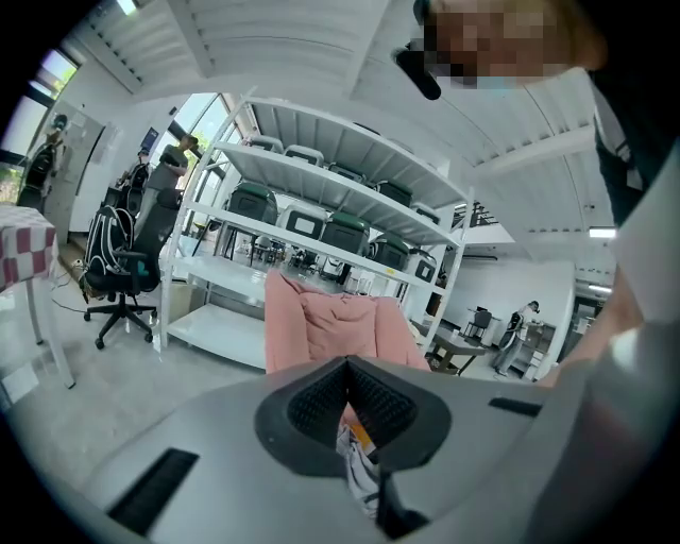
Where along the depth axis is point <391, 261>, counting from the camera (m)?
1.10 metres
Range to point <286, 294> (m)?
0.37 metres
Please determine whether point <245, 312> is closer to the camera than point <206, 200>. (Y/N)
Y
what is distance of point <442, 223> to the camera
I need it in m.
1.52 metres
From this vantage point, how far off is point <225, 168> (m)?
4.26 metres
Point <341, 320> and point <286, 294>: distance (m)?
0.21 metres
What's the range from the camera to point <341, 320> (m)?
0.50 metres
